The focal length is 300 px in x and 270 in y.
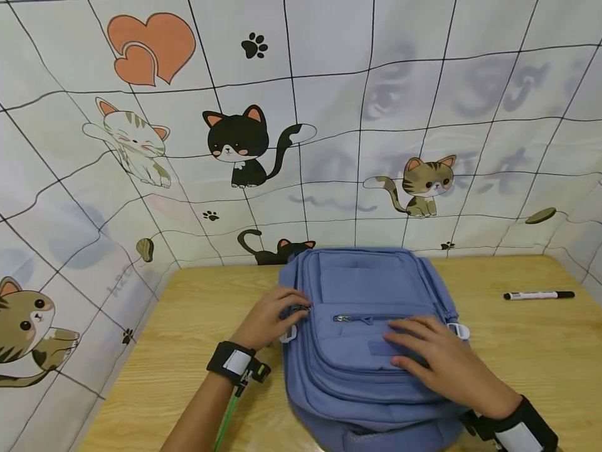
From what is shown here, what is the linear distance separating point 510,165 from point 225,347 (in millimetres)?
656

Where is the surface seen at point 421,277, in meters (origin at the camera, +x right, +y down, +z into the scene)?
(0.260, 0.123, 0.636)

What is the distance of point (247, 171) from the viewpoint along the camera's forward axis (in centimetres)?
56.1

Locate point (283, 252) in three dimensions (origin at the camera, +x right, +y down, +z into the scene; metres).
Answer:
(-0.045, 0.076, 0.777)

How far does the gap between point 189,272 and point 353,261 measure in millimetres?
448

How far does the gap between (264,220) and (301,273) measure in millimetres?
162

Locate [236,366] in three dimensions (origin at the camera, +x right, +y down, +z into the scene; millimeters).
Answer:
(-98, 235, 451)

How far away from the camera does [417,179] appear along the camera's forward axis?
23.93 inches

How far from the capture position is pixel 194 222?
2.163 feet

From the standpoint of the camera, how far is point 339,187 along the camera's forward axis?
2.085ft

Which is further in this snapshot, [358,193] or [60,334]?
[358,193]

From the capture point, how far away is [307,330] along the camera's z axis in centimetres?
53.9

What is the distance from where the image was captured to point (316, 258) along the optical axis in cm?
66.3

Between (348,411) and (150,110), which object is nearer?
(348,411)

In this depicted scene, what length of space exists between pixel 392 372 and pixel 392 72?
0.514m

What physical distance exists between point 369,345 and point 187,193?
1.499 feet

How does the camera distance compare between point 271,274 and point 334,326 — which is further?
point 271,274

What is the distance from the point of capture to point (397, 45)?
43.2cm

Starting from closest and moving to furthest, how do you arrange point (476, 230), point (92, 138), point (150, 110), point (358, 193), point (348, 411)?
point (348, 411)
point (150, 110)
point (92, 138)
point (358, 193)
point (476, 230)

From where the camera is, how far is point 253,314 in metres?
0.509

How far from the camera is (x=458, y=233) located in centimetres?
71.8

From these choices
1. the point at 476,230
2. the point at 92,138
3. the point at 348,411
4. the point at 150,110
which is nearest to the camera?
the point at 348,411

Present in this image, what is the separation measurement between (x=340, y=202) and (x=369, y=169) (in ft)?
0.354
